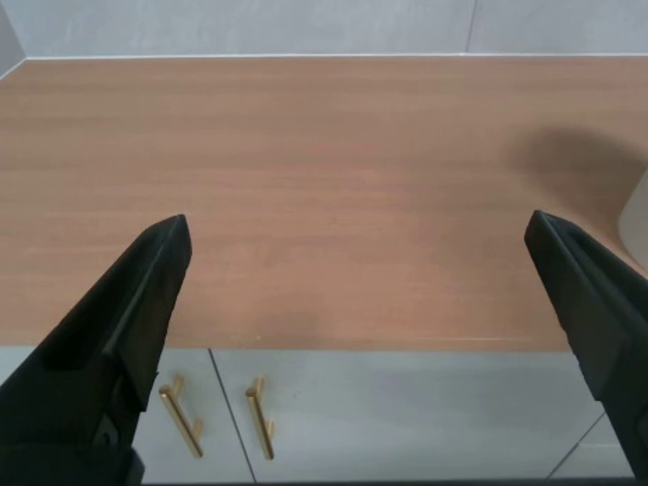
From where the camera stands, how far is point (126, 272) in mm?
99

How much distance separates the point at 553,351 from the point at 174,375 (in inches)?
12.17

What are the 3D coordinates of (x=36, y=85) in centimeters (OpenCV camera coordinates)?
(-45.6, -25.0, 70.9)

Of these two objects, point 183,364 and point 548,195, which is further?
point 548,195

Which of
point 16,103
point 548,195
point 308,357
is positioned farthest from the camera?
point 16,103

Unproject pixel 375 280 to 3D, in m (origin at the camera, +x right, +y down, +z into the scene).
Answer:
(0.045, 0.033, 0.394)

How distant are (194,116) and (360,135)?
234 mm

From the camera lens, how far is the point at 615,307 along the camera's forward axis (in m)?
0.089

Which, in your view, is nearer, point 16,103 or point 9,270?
point 9,270

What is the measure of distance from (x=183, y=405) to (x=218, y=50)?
0.606 metres

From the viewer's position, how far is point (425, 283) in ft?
1.280

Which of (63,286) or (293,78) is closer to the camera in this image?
(63,286)

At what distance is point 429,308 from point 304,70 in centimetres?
51.4

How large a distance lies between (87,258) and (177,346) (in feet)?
0.478

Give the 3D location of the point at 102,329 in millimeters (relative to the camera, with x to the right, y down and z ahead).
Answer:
(-43, 17, 87)

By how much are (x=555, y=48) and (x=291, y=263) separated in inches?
25.98

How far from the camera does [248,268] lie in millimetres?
407

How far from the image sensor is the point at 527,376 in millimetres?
388

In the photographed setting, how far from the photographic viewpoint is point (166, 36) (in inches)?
30.06

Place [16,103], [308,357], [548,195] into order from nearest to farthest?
1. [308,357]
2. [548,195]
3. [16,103]

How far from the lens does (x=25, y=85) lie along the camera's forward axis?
71.0 centimetres

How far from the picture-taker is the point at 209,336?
13.86 inches

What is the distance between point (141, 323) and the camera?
0.302 feet
